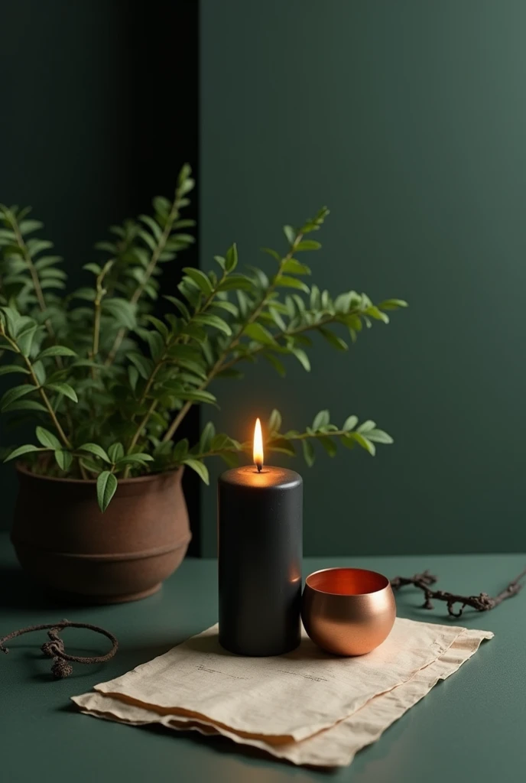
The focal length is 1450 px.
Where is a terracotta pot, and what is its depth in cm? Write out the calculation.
Position in the image: (99, 537)
Edges: (12, 531), (189, 539)
Size in pixels = sqrt((189 - 12)^2 + (539 - 531)^2) = 177 px
Real size: about 16.3 cm
Depth = focal length * real size / size in pixels = 1450 * 16.3 / 177 = 133.5 cm
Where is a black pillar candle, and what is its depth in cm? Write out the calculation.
Position in the image: (261, 560)
Edges: (259, 464), (259, 654)
Size in pixels = 654 - 464 = 190 px
Real size: about 16.1 cm
Depth = focal length * real size / size in pixels = 1450 * 16.1 / 190 = 122.9 cm
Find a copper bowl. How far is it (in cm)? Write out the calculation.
Position in the image: (348, 610)
Edges: (302, 601), (394, 618)
Size in pixels = sqrt((394 - 302)^2 + (618 - 601)^2) = 94 px
Real size: about 7.8 cm
Depth = focal length * real size / size in pixels = 1450 * 7.8 / 94 = 120.3 cm
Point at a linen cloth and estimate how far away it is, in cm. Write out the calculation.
Position in the image: (289, 690)
Edges: (82, 709), (489, 637)
Size in pixels = sqrt((489 - 82)^2 + (709 - 637)^2) = 413 px
Real size: about 33.1 cm
Depth = focal length * real size / size in pixels = 1450 * 33.1 / 413 = 116.2 cm
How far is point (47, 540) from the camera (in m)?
1.327
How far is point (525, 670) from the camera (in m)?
1.227
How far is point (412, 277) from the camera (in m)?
1.515
